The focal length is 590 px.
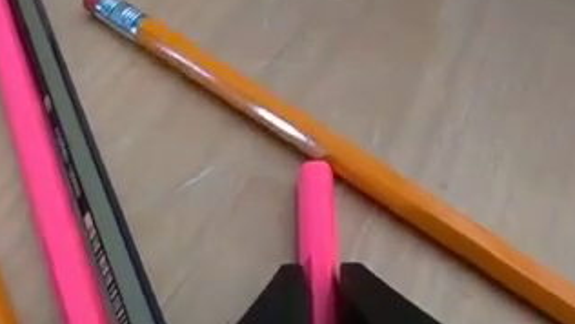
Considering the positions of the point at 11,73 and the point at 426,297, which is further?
the point at 11,73

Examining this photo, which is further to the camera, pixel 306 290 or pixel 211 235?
pixel 211 235

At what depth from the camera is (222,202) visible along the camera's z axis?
12.7 cm

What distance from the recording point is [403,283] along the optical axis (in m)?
0.117

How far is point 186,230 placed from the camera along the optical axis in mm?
123

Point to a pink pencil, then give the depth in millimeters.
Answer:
(315, 222), 116 millimeters

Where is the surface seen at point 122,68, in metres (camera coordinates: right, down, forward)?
(-0.041, -0.023, 0.145)

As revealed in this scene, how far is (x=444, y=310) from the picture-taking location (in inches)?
4.52

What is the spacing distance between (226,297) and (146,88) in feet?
0.187

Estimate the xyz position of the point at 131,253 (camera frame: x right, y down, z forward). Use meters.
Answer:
(-0.031, 0.018, 0.114)

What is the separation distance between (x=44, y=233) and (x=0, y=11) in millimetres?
66

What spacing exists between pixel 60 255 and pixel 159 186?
2.6cm

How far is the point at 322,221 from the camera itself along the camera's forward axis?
11.6 centimetres

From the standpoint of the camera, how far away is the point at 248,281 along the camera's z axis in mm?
117

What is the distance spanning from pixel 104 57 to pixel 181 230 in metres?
0.053

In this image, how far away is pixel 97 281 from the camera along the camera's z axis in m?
0.114

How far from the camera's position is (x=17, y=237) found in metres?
0.119
